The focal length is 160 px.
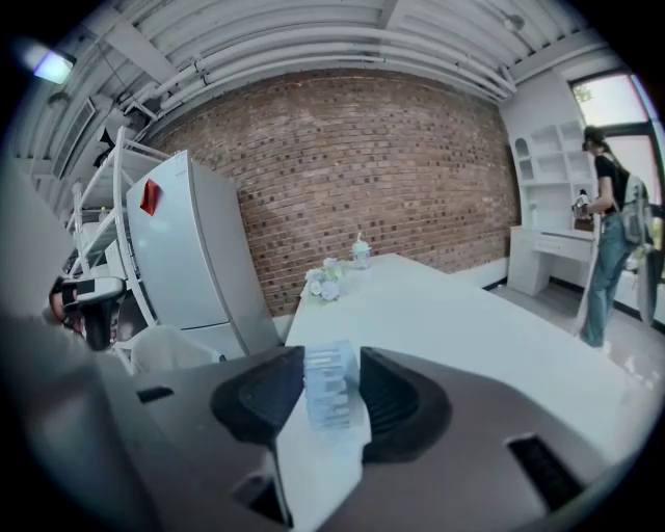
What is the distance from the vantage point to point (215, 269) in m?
0.65

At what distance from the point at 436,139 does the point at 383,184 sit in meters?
0.78

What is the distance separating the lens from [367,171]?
111.5 cm

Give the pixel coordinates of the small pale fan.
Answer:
(329,386)

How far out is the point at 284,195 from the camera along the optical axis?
110.7 centimetres

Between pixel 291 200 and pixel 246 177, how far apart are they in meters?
0.42

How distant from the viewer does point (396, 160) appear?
110.6cm

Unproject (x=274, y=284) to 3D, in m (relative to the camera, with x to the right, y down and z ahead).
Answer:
(-0.497, 0.127, 1.269)

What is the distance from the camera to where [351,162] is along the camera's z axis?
108.8 centimetres

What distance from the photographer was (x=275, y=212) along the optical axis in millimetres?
1132

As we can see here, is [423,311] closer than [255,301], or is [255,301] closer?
[423,311]

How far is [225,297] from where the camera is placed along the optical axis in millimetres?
687

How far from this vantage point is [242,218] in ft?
3.66

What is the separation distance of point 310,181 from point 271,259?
68.3 cm

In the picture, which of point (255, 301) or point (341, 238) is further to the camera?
point (341, 238)

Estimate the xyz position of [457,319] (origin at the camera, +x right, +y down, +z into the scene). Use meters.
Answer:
(0.302, 0.123, 0.315)

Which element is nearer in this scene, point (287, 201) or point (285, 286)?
point (287, 201)

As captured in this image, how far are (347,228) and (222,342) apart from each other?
112.3 cm
